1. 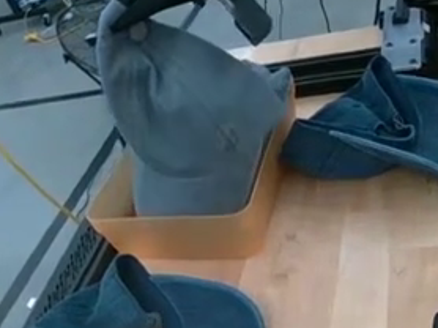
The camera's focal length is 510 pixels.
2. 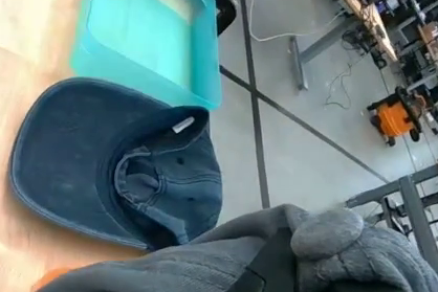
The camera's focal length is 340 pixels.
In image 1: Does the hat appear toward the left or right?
Right.
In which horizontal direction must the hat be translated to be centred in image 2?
Right.
